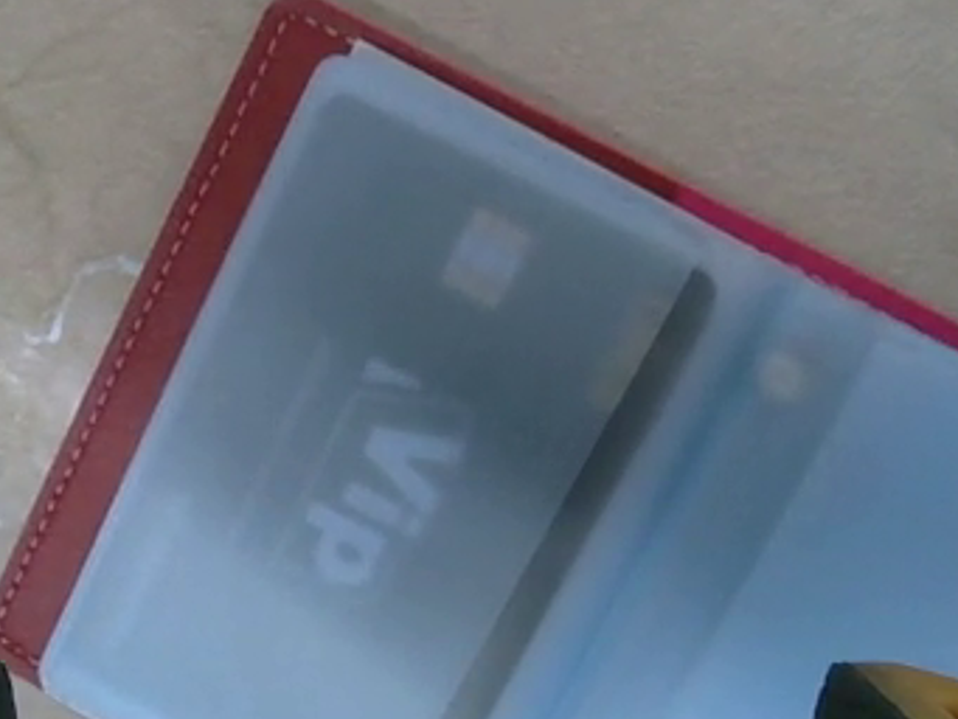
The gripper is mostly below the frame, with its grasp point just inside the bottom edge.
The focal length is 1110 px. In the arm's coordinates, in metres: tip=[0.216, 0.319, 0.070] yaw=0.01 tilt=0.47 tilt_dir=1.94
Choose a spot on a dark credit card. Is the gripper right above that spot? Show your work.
Dark credit card: pixel (467, 464)
Where the gripper would land: (481, 567)
Gap right in the picture ~ -0.002 m
Gap up in the picture ~ 0.014 m
Picture right, in the arm's axes = (cos(yaw), sin(yaw)) = (cos(0.01), sin(0.01)) = (1.000, 0.010)
Picture up, in the arm's axes = (-sin(yaw), cos(yaw)) = (-0.010, 1.000)
Move = gap right * picture right + gap up * picture up = -0.002 * (1.000, 0.010) + 0.014 * (-0.010, 1.000) = (-0.002, 0.014) m
Goal = tip + move = (0.216, 0.319) + (-0.002, 0.014) = (0.214, 0.333) m
Length of the move = sqrt((-0.002)**2 + 0.014**2) = 0.014 m
Lined up (within 0.02 m)? 0.014 < 0.02, so yes
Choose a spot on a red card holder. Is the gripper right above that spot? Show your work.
Red card holder: pixel (88, 464)
Where the gripper would land: (481, 567)
Gap right in the picture ~ -0.058 m
Gap up in the picture ~ 0.011 m
Picture right, in the arm's axes = (cos(yaw), sin(yaw)) = (cos(0.01), sin(0.01)) = (1.000, 0.010)
Picture up, in the arm's axes = (-sin(yaw), cos(yaw)) = (-0.010, 1.000)
Move = gap right * picture right + gap up * picture up = -0.058 * (1.000, 0.010) + 0.011 * (-0.010, 1.000) = (-0.058, 0.010) m
Goal = tip + move = (0.216, 0.319) + (-0.058, 0.010) = (0.158, 0.329) m
Length of the move = sqrt((-0.058)**2 + 0.010**2) = 0.059 m
Lined up (within 0.02 m)? 0.059 >= 0.02, so no
